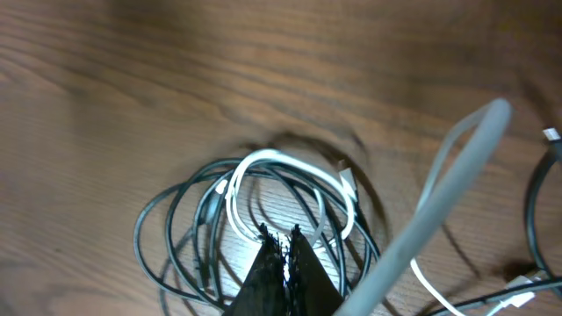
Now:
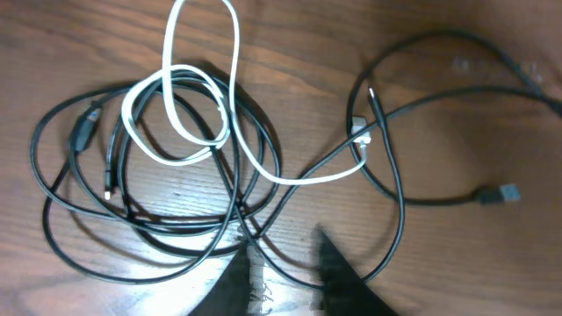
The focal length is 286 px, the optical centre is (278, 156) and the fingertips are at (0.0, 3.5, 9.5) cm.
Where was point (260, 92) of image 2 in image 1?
[398, 162]
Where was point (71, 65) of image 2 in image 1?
[196, 124]
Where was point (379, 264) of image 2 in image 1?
out of view
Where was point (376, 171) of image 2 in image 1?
out of view
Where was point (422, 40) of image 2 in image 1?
out of view
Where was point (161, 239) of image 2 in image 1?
out of view
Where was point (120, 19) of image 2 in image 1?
[245, 77]
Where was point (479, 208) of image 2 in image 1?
out of view
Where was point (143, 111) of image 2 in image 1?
[262, 177]
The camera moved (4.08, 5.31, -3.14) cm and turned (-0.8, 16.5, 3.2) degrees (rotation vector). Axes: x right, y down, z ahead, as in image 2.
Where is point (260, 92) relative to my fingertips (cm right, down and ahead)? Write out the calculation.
Match in image 1: (398, 162)
Lens distortion: small
Corrected for the turn = (398, 162) rotated by (0.8, -16.5, -3.2) degrees = (309, 154)
Shift in y = 154 - 92 = 62 px
Pixels from centre = 154 - 156 = -2 px
Depth = (focal length × move down - pixels from centre × move ahead) / shift = (286 × 5.31 - (-2) × (-3.14)) / 62 = (1518.66 - 6.28) / 62 = 1512.38 / 62 = 24.4 cm
Right of the camera = (x - centre x) × depth / focal length = (260 - 278) × 24.4 / 286 = -1.5 cm
Down from the camera = (y - centre y) × depth / focal length = (92 - 156) × 24.4 / 286 = -5.5 cm
Offset = (right, down, depth) - fingertips = (-1.5, -5.5, 24.4) - (0.0, 3.5, 9.5) = (-1.5, -9.0, 14.9) cm
Between the fingers? no
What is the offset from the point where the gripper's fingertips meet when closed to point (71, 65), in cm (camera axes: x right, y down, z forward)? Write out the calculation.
Match in image 1: (196, 124)
Lens distortion: small
Corrected for the turn = (196, 124) rotated by (0.8, -16.5, -3.2) degrees = (93, 123)
Shift in y = 123 - 65 = 58 px
Pixels from centre = 123 - 156 = -33 px
Depth = (focal length × move down - pixels from centre × move ahead) / shift = (286 × 5.31 - (-33) × (-3.14)) / 58 = (1518.66 - 103.62) / 58 = 1415.04 / 58 = 24.4 cm
Right of the camera ≈ -17.9 cm
Down from the camera ≈ -7.9 cm
Offset = (right, down, depth) - fingertips = (-17.9, -7.9, 24.4) - (0.0, 3.5, 9.5) = (-17.9, -11.4, 14.9) cm
Between the fingers? no
